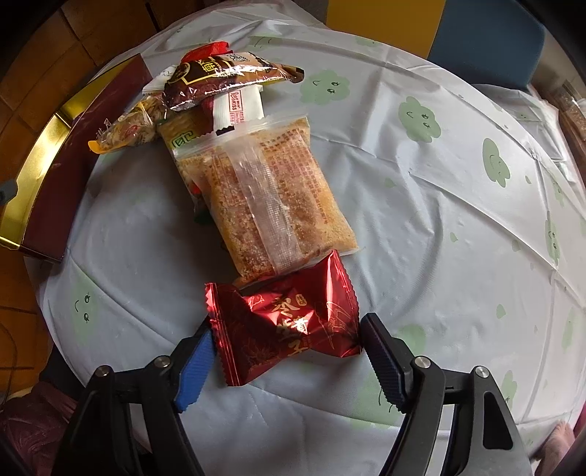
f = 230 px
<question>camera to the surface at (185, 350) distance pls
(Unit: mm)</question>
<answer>76</answer>
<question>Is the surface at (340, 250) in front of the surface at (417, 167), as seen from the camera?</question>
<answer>Yes.</answer>
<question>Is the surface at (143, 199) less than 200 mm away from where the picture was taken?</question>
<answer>Yes.</answer>
